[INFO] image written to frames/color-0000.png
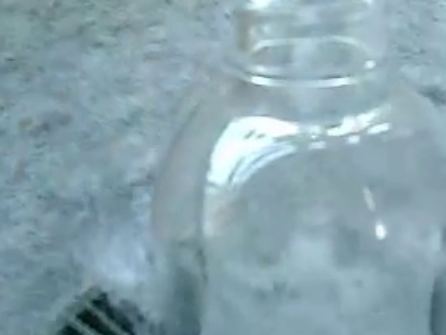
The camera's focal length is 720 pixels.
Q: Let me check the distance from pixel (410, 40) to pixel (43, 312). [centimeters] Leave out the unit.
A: 13.8
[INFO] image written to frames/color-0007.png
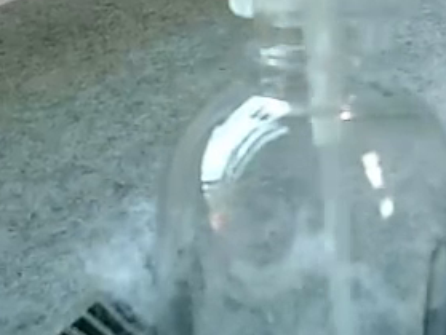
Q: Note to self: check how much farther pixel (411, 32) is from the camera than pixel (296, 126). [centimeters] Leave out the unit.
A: 29.5
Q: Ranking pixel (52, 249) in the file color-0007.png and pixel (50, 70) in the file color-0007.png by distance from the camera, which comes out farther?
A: pixel (50, 70) in the file color-0007.png
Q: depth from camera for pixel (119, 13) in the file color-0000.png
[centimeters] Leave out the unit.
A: 25.5
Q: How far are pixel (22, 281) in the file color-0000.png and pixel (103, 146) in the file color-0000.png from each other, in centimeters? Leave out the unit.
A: 4.8
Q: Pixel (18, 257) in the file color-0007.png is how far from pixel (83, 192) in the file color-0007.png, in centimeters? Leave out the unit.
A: 4.2
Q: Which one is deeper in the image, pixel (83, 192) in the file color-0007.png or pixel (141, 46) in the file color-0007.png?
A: pixel (141, 46) in the file color-0007.png
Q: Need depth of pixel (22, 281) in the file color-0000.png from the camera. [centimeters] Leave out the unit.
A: 19.7
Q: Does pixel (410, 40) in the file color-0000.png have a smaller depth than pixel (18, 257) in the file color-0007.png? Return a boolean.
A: True
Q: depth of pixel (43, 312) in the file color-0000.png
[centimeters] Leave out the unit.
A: 19.1
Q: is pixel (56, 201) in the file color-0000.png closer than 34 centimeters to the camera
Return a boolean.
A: True
